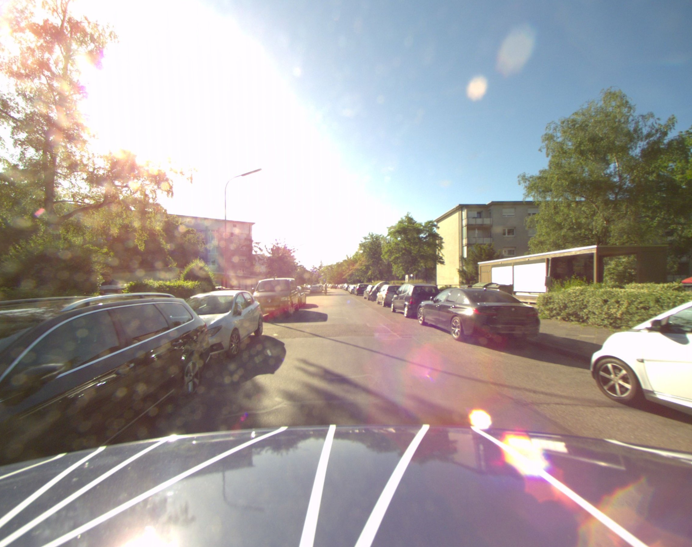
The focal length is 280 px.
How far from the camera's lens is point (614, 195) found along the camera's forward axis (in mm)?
20628

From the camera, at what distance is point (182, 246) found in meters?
37.1

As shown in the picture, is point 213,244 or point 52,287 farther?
point 213,244

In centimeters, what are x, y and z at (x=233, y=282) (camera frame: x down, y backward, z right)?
(115, -3228, -1350)

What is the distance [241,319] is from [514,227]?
41.4 meters

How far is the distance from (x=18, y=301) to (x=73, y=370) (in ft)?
19.5

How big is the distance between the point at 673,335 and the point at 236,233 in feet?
221

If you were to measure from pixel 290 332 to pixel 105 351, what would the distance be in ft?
23.7

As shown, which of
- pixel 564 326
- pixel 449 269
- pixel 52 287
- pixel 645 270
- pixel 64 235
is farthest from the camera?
pixel 449 269

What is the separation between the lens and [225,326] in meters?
5.70

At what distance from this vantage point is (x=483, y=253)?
26815mm

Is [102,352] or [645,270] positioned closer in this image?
[102,352]

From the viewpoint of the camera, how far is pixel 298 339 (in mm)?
8195

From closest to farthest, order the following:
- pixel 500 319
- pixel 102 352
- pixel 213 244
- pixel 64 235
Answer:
1. pixel 102 352
2. pixel 500 319
3. pixel 64 235
4. pixel 213 244

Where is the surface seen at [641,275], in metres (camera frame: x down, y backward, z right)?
(0.13, -14.54, 14.68)

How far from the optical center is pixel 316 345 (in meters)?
7.38

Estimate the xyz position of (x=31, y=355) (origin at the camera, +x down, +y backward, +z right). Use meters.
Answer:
(0.58, -1.82, -2.23)

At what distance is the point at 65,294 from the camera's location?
295 inches

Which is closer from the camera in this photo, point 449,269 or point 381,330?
point 381,330

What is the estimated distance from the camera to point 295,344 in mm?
7495

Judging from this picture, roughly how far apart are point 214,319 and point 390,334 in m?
5.40

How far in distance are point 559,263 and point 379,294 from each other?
13299 mm

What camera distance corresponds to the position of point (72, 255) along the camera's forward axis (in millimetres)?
8087
